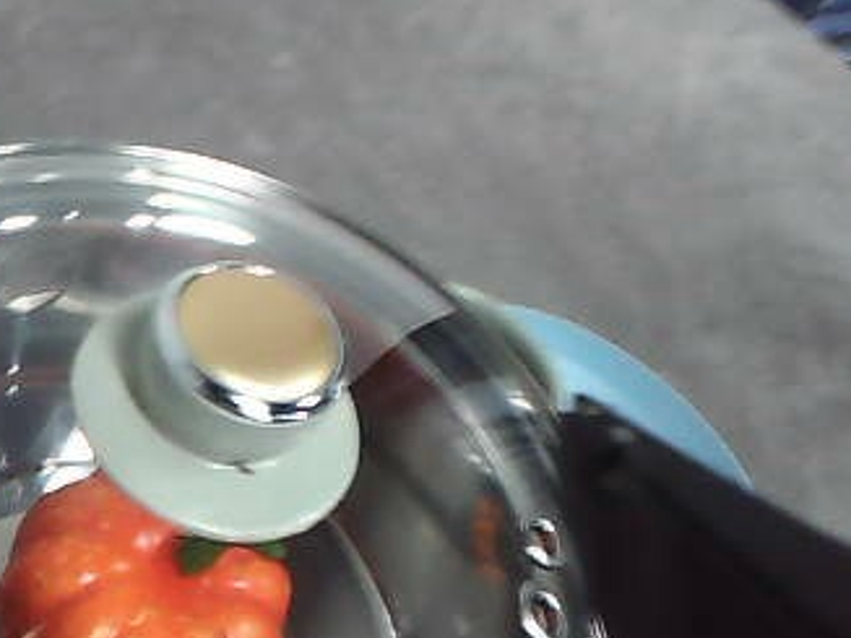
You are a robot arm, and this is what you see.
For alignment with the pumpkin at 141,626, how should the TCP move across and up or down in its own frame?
left 3.4 centimeters / down 13.7 centimeters
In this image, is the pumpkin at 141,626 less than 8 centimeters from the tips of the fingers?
no
